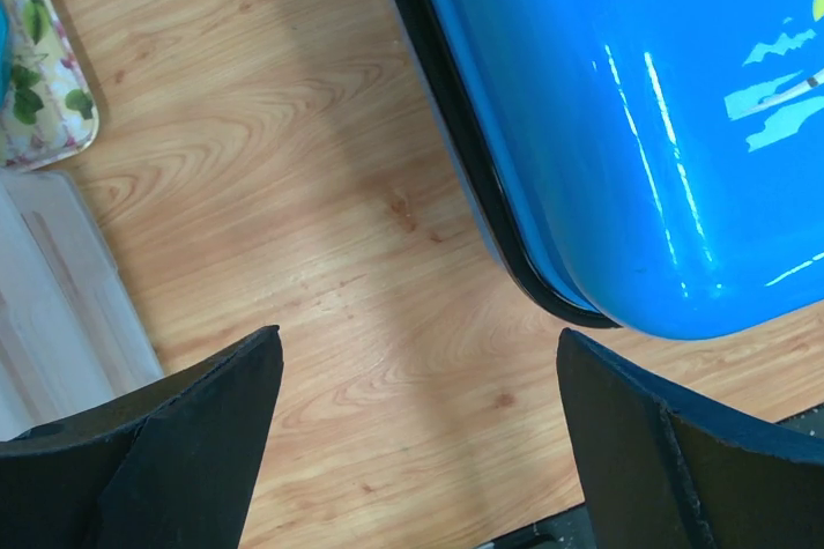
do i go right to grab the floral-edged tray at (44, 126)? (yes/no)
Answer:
no
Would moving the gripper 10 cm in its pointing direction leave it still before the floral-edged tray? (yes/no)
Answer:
yes
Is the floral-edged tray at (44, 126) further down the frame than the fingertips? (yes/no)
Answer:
no
